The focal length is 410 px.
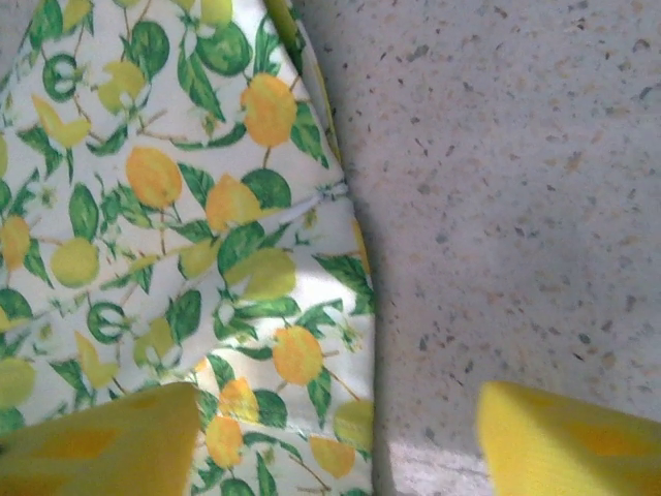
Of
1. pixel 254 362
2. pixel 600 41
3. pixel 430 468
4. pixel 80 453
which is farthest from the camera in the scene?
pixel 254 362

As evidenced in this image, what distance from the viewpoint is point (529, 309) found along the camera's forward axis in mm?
123

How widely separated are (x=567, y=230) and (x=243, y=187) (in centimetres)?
10.9

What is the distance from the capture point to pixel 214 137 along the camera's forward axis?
0.15 meters

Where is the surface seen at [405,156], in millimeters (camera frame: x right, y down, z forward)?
(25, -32, 136)

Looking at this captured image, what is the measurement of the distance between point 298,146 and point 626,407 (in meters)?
0.13

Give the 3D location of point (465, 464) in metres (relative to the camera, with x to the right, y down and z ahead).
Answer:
(0.045, 0.071, 0.135)

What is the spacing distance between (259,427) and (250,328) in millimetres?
43

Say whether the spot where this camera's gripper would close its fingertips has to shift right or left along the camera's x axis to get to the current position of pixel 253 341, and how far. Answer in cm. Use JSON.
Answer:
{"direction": "left", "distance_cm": 3.2}

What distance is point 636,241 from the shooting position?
111 mm

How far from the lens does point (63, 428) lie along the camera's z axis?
0.07 metres

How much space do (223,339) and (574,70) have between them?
151 mm

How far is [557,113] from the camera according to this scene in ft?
0.38

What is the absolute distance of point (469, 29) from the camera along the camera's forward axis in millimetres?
125

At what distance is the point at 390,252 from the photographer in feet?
0.46

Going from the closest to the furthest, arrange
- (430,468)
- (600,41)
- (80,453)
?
(80,453), (600,41), (430,468)

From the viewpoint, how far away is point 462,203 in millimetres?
129

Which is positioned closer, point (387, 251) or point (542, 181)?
point (542, 181)

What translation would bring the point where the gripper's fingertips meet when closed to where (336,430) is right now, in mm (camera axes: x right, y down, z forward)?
(0, 32, 58)

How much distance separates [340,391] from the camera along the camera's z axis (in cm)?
14.9

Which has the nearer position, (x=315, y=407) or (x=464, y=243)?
(x=464, y=243)

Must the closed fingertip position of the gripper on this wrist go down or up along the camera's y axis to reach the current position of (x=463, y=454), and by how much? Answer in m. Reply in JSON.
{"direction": "down", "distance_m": 0.033}

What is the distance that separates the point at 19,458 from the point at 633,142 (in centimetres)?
15.2

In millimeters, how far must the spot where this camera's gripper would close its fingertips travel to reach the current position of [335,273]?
56

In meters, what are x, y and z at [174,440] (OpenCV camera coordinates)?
(-0.032, 0.038, 0.081)

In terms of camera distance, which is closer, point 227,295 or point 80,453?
point 80,453

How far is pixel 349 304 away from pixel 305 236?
29mm
